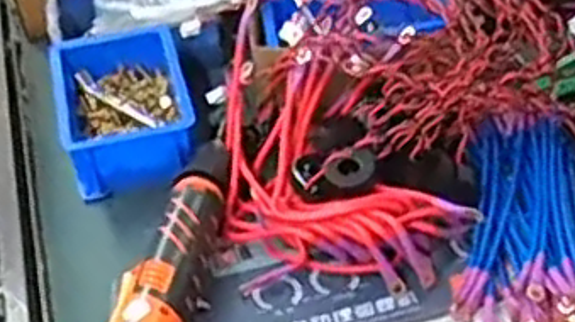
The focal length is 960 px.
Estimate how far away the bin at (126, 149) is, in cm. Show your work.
Edges: (99, 35), (143, 187)
True span: about 12.7 cm
Span in the image = sqrt((143 - 99)^2 + (187 - 35)^2) = 158 px
Depth = focal length * true span / span in the image = 960 * 12.7 / 158 = 77.2 cm
